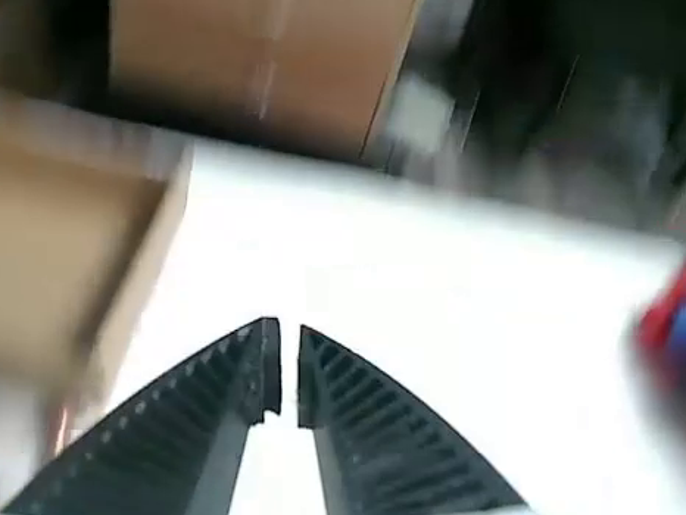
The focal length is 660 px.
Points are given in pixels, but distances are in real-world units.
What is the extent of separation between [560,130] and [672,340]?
5.322ft

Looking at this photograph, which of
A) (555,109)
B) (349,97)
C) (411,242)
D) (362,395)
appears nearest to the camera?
(362,395)

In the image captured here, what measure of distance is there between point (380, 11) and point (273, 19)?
0.628 ft

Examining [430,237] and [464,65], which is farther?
[464,65]

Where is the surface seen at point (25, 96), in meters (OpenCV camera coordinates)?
(-0.711, -0.361, 1.462)

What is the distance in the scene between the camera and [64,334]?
33.4 cm

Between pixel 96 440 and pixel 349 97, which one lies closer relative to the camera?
pixel 96 440

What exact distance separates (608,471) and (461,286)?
0.130m

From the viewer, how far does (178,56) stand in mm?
1251

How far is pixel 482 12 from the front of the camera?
1.883m

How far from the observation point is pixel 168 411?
0.336 feet

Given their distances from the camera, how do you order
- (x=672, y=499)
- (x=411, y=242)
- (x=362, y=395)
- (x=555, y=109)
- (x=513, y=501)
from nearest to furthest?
(x=513, y=501) < (x=362, y=395) < (x=672, y=499) < (x=411, y=242) < (x=555, y=109)

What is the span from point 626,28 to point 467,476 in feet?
5.309

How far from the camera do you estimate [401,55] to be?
1.202 metres

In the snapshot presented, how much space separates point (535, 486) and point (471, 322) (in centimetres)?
9.9

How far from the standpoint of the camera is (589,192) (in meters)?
1.740

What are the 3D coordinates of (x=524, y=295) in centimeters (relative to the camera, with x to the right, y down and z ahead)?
(11.4, 2.4, 42.3)

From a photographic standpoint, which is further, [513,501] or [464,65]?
[464,65]

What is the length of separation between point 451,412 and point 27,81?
4.723ft

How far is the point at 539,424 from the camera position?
35.9cm

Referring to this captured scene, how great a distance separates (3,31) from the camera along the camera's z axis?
134.8cm

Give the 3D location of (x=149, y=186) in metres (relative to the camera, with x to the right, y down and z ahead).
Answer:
(-0.119, -0.044, 0.404)

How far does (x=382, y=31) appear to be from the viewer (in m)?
1.162
